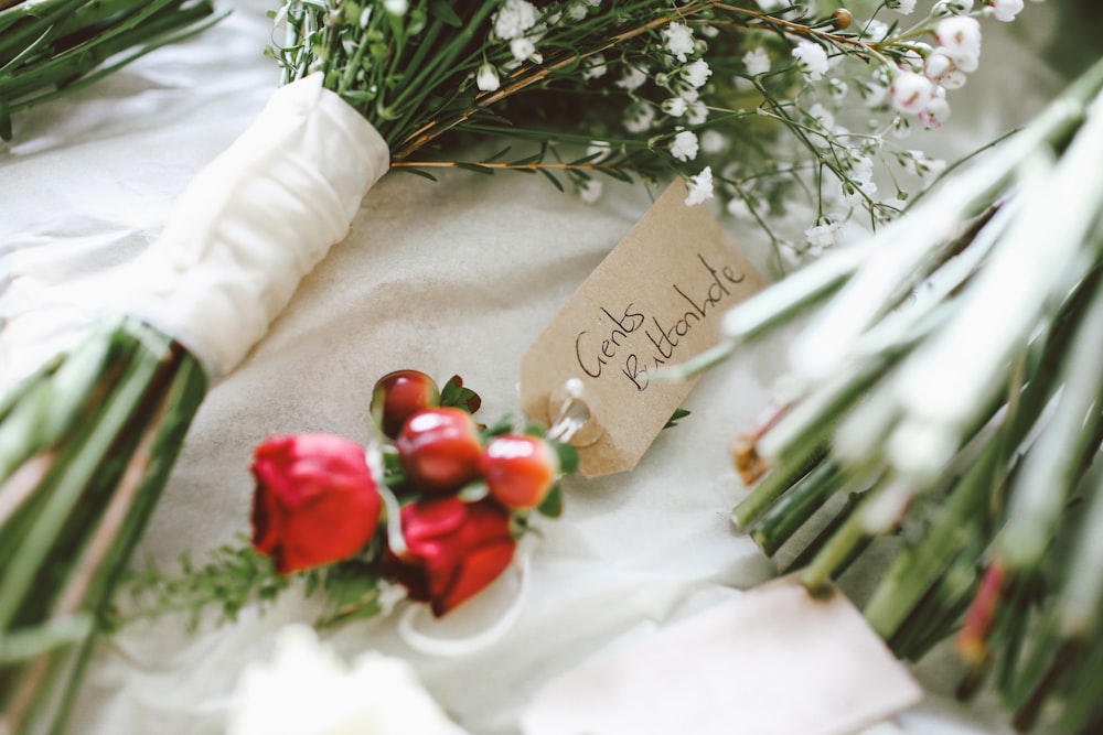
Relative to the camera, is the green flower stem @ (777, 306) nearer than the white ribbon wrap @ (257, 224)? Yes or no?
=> Yes
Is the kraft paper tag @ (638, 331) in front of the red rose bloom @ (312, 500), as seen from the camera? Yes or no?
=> No
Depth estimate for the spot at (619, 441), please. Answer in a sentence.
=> From where the picture was taken, the spot at (619, 441) is about 28.9 cm away.
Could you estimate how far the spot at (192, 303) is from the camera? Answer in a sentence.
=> The range from the camera to the spot at (192, 303) is 25.3 cm.
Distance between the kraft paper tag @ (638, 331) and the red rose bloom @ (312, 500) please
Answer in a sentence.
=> As the crow flies, the kraft paper tag @ (638, 331) to the red rose bloom @ (312, 500) is 10.8 cm.
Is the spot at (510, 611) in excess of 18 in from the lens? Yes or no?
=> No
